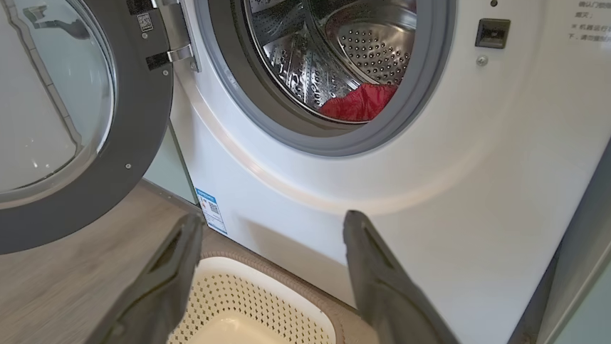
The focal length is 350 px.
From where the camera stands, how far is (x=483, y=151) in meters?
0.332

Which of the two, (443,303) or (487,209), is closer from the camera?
(487,209)

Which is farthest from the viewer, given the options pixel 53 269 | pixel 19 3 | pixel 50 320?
pixel 53 269

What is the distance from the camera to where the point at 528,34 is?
267 mm

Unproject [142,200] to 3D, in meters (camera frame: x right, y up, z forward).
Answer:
(-0.475, -0.085, 0.980)

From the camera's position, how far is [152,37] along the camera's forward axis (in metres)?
0.454

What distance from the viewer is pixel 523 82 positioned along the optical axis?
11.20 inches

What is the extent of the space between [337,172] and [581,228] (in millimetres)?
262

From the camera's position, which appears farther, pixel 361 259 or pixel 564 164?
pixel 564 164

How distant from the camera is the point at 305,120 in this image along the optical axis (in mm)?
510

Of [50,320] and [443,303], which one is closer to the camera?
[443,303]

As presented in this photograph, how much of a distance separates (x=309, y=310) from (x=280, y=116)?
280 mm

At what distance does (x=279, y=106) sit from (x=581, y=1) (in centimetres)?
35.9

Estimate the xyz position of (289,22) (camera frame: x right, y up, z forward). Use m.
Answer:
(-0.031, 0.283, 0.657)

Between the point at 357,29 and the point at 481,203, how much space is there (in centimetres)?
45.6

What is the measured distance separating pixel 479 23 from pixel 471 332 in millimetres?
386

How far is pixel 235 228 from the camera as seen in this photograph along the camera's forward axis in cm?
73.5

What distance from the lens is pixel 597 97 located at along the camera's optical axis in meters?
0.257

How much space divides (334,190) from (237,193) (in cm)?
21.5

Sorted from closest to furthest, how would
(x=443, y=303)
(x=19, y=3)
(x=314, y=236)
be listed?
(x=19, y=3) < (x=443, y=303) < (x=314, y=236)

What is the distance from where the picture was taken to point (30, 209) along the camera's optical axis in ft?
1.390

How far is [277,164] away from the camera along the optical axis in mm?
541

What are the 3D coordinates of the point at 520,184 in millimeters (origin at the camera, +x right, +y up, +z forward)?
(189, -11, 326)
